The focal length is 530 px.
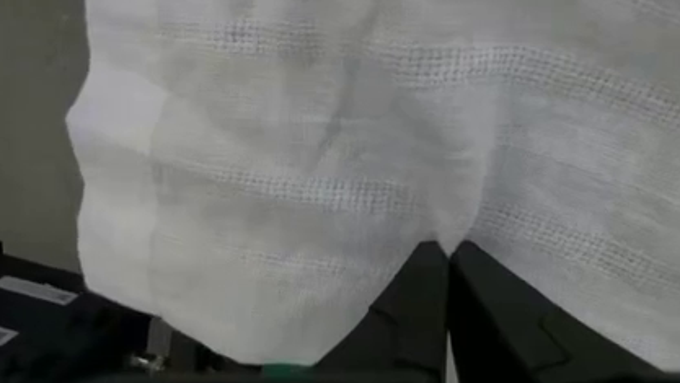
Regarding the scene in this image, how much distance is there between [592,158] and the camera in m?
0.107

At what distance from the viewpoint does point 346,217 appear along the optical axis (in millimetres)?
114

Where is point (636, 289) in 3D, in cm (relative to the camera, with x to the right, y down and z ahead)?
(6.4, 2.1, 10.8)

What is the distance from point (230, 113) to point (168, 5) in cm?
2.7

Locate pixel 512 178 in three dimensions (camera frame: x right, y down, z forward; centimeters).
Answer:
(3.7, -0.3, 11.0)

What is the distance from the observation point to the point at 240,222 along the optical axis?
0.122 m

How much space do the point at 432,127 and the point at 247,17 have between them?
0.046 m

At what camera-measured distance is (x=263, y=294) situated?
4.87 inches

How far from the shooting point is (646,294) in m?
0.108

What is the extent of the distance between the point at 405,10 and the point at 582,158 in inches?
1.92

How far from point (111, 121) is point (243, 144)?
3.4 centimetres

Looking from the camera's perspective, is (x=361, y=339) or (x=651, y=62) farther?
(x=651, y=62)

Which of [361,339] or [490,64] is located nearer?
[361,339]

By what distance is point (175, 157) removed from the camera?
123mm

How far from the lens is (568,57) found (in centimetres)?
10.3

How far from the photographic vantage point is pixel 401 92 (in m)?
0.108

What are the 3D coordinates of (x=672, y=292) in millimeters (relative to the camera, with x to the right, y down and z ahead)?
(72, 22, 107)

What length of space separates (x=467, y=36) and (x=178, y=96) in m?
0.065

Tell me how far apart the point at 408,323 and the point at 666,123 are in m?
0.074

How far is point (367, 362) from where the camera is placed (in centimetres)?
6.0

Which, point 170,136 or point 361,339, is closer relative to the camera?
point 361,339
